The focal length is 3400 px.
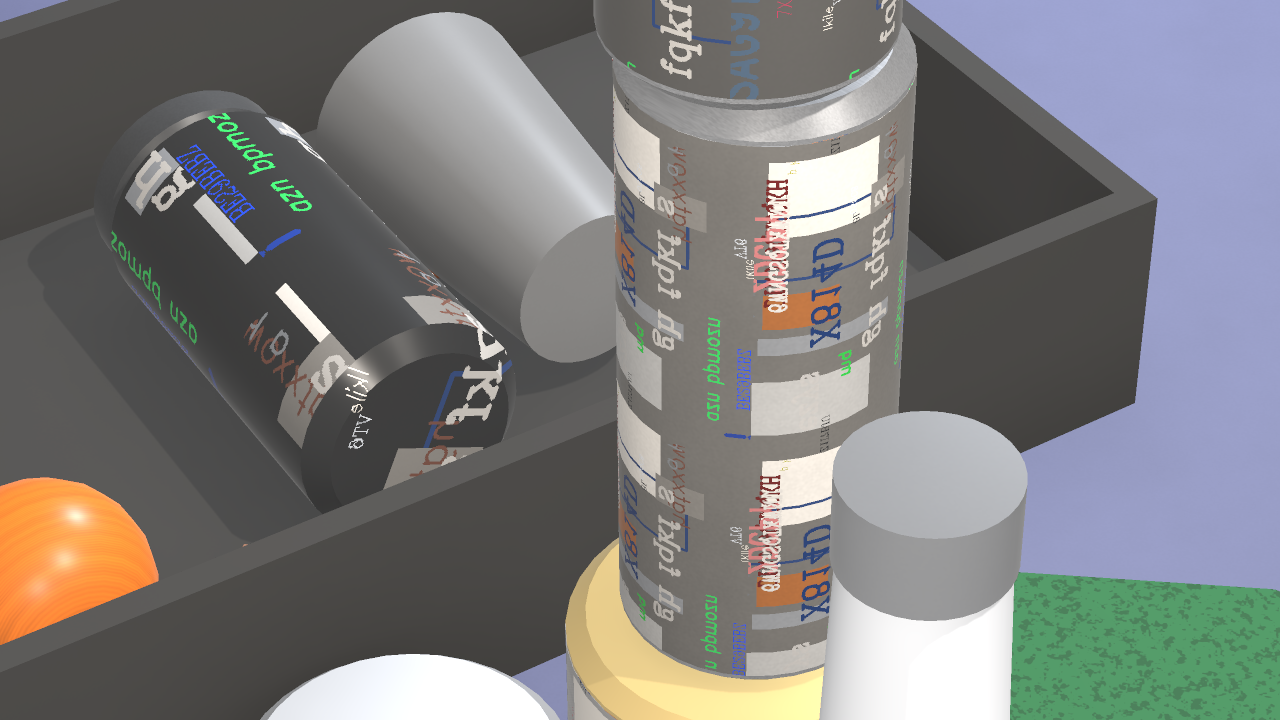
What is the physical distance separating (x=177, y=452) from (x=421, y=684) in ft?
0.506

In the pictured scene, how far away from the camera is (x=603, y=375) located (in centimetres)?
101.3

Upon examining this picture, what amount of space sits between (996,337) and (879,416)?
33.3cm

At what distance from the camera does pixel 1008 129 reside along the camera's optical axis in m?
0.998

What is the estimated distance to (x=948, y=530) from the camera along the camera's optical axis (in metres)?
0.514

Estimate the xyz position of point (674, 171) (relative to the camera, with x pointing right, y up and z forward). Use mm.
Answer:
(6, 32, 583)

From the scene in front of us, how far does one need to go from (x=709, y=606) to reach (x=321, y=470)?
0.302m

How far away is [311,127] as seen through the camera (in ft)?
3.645

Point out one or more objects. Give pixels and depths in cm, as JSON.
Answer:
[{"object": "can", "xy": [751, 353], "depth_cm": 60.1}, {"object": "cup", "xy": [480, 179], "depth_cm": 98.6}]

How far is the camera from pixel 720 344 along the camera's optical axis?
1.973ft

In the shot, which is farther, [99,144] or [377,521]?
[99,144]

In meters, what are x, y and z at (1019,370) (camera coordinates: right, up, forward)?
(0.108, -0.003, 0.967)

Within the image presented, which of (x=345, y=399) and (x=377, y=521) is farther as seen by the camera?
(x=345, y=399)

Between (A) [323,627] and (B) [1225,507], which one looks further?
(B) [1225,507]

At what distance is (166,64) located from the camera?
1.065 metres

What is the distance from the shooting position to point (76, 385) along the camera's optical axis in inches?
39.80

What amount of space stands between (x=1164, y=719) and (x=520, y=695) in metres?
0.162

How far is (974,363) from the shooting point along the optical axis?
37.57 inches
